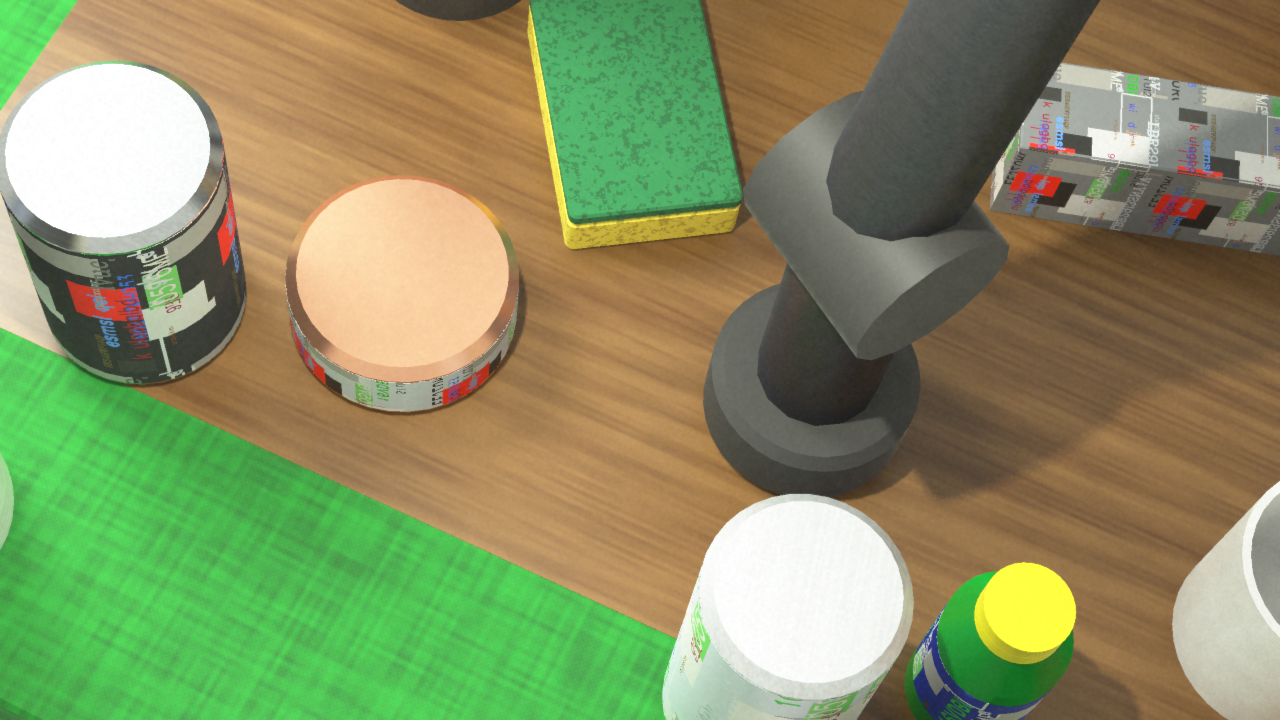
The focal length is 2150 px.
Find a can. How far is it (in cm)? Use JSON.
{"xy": [790, 616], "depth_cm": 64.9}
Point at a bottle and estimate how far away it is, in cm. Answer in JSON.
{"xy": [994, 647], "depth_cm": 69.2}
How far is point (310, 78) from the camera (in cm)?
85.5
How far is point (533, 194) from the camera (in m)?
0.84
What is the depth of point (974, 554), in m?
0.79
